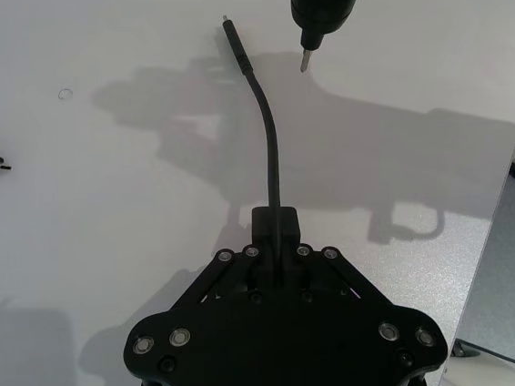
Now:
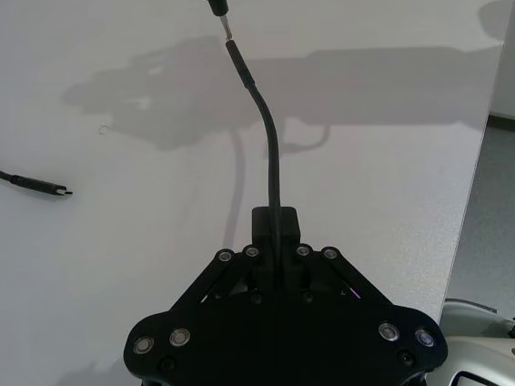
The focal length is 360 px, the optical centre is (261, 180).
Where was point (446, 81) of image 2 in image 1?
[474, 111]
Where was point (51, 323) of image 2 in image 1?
out of view
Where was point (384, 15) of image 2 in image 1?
[418, 22]
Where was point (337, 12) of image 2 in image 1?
[367, 7]
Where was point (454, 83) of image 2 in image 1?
[482, 114]
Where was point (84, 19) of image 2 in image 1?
out of view
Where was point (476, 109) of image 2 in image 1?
[501, 148]
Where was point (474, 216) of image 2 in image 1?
hidden
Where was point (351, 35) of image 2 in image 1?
[380, 38]
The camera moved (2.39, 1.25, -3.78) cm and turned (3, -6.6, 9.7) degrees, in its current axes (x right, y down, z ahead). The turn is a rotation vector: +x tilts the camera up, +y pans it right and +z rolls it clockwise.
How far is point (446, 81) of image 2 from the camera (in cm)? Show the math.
Same point in image 1: (474, 111)
Lens distortion: small
Without the rotation = (474, 111) rotated by (-3, 6.6, -9.7) degrees = (517, 85)
Disparity in x = 517 - 446 = 71 px
Pixels from centre = 517 - 261 = 256 px
Depth = (focal length · move right - pixels from centre · move ahead) / disparity = (360 · 2.39 - 256 · (-3.78)) / 71 = (860.4 - (-967.68)) / 71 = 1828.08 / 71 = 25.7 cm
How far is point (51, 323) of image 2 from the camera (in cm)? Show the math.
Same point in image 1: out of view, so can't triangulate
Depth ≈ 21.4 cm
